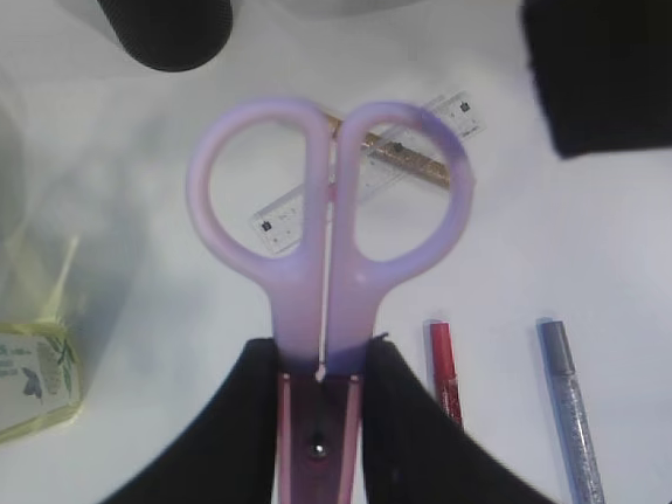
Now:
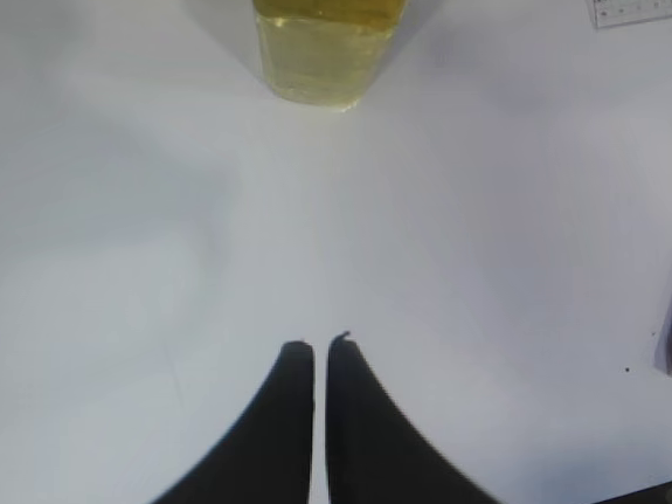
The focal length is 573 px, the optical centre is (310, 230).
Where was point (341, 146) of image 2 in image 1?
[80, 458]
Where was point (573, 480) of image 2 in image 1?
out of view
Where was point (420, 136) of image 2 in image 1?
[151, 416]
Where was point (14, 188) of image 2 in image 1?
out of view
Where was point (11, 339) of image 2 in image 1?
out of view
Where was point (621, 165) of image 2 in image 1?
hidden
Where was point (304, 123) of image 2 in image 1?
[37, 451]
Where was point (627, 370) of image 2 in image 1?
out of view
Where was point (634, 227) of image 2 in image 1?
hidden
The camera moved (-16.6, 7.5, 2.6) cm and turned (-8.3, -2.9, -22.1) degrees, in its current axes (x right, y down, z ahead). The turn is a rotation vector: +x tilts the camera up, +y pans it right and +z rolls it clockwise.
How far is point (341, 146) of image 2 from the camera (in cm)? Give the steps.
In image 1: (80, 458)
Lens distortion: small
Corrected for the turn = (80, 458) rotated by (8.3, 2.9, 22.1) degrees = (70, 274)
Parallax in x = 70 - 341 = -271 px
Pixels from centre = 70 - 310 = -240 px
Depth = (focal length · move right - pixels from centre · move ahead) / parallax = (573 · (-16.6) - (-240) · 2.6) / (-271) = (-9511.8 - (-624)) / (-271) = -8887.8 / (-271) = 32.8 cm
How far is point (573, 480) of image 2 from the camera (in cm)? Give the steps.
In image 1: out of view, so can't triangulate
Depth by eye ≈ 33.5 cm
